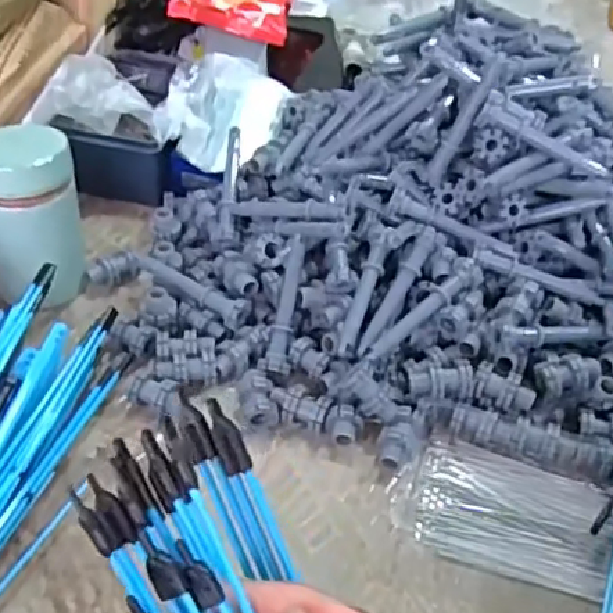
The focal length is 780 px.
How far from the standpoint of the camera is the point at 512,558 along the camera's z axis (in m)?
0.44

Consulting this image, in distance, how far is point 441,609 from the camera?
16.17 inches

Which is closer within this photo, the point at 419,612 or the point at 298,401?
the point at 419,612

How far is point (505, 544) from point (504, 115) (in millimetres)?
267

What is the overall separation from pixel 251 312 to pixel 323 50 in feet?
1.54

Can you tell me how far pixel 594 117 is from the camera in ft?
1.84

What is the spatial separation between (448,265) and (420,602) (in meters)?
0.21

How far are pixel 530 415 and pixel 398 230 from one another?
0.481ft

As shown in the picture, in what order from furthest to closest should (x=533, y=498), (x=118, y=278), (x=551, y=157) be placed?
(x=118, y=278), (x=551, y=157), (x=533, y=498)

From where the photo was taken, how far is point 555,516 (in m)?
0.46

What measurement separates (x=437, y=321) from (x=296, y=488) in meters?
0.14

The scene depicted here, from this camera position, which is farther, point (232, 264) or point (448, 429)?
point (232, 264)

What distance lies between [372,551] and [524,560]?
3.40 inches

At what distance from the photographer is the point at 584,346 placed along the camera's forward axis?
521 mm

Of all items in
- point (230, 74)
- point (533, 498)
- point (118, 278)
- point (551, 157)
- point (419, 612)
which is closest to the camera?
point (419, 612)

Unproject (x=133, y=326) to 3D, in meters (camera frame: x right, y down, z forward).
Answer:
(-0.115, 0.013, 0.524)

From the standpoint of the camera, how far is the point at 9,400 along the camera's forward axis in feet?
1.47

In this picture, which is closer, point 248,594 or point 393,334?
point 248,594

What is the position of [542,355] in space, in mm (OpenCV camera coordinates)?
(151, 31, 499)

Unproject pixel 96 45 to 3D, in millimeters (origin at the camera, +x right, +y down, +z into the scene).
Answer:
(-182, -226, 678)

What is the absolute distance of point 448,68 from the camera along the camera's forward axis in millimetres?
526

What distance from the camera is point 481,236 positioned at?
0.52m

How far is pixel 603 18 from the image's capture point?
3.204 feet
